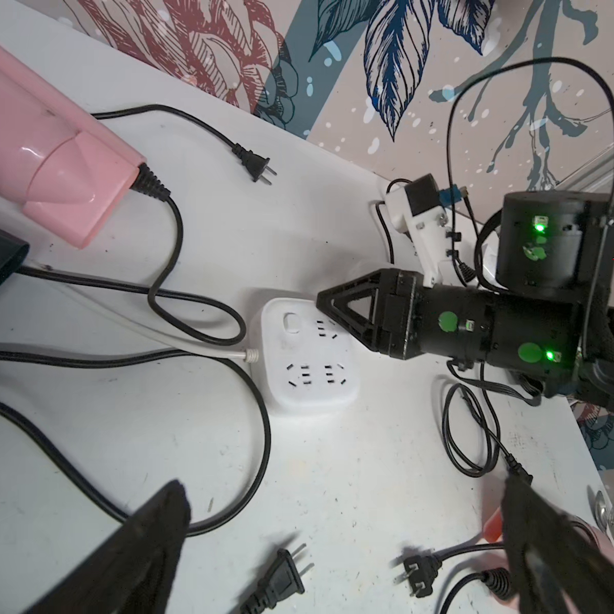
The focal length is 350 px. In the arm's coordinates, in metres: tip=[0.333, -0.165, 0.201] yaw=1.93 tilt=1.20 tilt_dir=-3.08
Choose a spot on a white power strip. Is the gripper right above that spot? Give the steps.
White power strip: at (305, 372)
Going straight down, the gripper lands at: (161, 537)
Offset right in the image ≈ 0.075 m
Offset up in the image ≈ 0.112 m
Image right, in the arm's axes = (cos(yaw), sin(yaw)) = (cos(1.93), sin(1.93)) = (-0.352, 0.936)
Image up, in the arm's axes = (-sin(yaw), cos(yaw)) = (-0.936, -0.352)
Move = offset right × image right + offset up × image up = 0.075 × (-0.352, 0.936) + 0.112 × (-0.936, -0.352) = (-0.131, 0.031) m
New position = tip + move = (0.333, -0.165) + (-0.131, 0.031) = (0.202, -0.134) m
Length of the move = √((-0.131)² + 0.031²) = 0.135 m
Lined up (within 0.02 m)? 0.135 ≥ 0.02, so no
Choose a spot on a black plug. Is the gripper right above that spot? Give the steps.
Black plug: at (257, 165)
Going straight down, the gripper lands at: (161, 537)
Offset right in the image ≈ 0.000 m
Offset up in the image ≈ 0.330 m
Image right, in the arm's axes = (cos(yaw), sin(yaw)) = (cos(1.93), sin(1.93)) = (-0.352, 0.936)
Image up, in the arm's axes = (-sin(yaw), cos(yaw)) = (-0.936, -0.352)
Move = offset right × image right + offset up × image up = 0.000 × (-0.352, 0.936) + 0.330 × (-0.936, -0.352) = (-0.309, -0.116) m
New position = tip + move = (0.333, -0.165) + (-0.309, -0.116) = (0.024, -0.281) m
Length of the move = √((-0.309)² + (-0.116)²) = 0.330 m
Lined up (within 0.02 m)? 0.330 ≥ 0.02, so no
